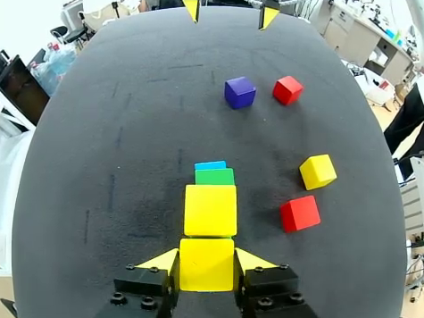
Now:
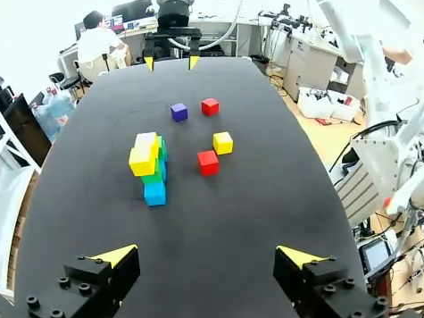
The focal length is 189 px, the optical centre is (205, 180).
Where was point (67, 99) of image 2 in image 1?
[71, 53]
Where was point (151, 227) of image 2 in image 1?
[204, 314]
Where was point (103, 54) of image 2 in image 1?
[113, 3]
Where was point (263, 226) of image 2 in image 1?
[343, 300]
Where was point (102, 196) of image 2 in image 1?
[113, 251]
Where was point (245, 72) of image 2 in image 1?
[311, 40]
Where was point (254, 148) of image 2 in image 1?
[348, 178]
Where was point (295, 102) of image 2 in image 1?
hidden
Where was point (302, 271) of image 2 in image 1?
on the gripper
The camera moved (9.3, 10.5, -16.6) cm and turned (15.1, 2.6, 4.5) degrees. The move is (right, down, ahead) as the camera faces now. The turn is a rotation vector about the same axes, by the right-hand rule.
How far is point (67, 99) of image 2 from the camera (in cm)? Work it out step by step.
In image 1: (71, 53)
Lens distortion: too large to triangulate
Estimated depth ~ 149.0 cm
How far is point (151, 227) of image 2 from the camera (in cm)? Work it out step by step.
In image 1: (204, 314)
Lens distortion: too large to triangulate
Estimated depth ~ 28.8 cm
